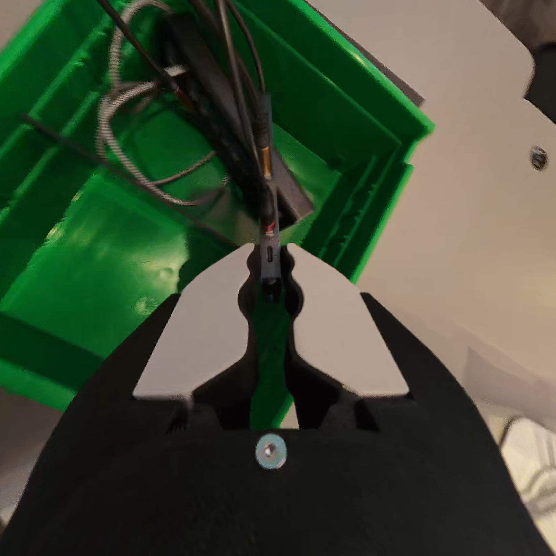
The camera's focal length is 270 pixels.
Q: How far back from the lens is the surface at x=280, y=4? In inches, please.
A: Depth: 6.2 inches.
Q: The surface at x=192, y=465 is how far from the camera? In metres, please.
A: 0.050 metres.
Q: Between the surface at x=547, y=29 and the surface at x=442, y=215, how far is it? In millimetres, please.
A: About 1907 millimetres apart.
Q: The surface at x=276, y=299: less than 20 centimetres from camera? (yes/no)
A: yes
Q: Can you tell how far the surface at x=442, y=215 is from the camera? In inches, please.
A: Approximately 12.4 inches.
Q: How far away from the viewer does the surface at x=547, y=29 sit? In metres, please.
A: Its depth is about 1.291 metres.
